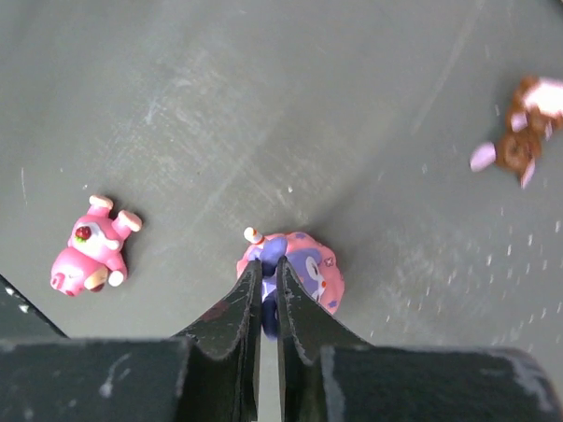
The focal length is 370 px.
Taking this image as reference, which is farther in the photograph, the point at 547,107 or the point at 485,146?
the point at 485,146

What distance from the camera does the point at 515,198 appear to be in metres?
0.201

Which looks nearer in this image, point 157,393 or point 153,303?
point 157,393

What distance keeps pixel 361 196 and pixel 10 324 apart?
27.5 centimetres

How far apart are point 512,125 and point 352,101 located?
8.3 centimetres

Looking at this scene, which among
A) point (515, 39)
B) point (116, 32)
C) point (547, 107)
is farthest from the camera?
point (116, 32)

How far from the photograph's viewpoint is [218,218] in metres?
0.235

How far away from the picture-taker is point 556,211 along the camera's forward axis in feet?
0.650

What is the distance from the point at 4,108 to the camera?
0.254 m

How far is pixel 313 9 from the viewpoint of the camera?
0.209 metres

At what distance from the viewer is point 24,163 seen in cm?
25.6

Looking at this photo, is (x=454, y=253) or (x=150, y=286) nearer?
(x=454, y=253)

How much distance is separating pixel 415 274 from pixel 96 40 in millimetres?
248

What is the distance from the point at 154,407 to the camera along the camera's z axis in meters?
0.030

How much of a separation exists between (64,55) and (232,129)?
12.6cm

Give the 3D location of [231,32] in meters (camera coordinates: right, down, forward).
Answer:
(-0.030, -0.107, 0.219)

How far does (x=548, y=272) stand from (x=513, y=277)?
18 mm

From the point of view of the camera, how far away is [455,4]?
7.70 inches

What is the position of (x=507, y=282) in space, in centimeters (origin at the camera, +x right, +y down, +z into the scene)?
(12.9, 4.1, 20.7)

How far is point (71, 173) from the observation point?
0.250m

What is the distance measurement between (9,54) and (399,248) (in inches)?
11.30

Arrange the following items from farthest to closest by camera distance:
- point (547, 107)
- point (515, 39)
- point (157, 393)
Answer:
1. point (515, 39)
2. point (547, 107)
3. point (157, 393)

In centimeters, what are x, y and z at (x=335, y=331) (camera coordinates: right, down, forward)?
(1.2, 2.6, 7.9)
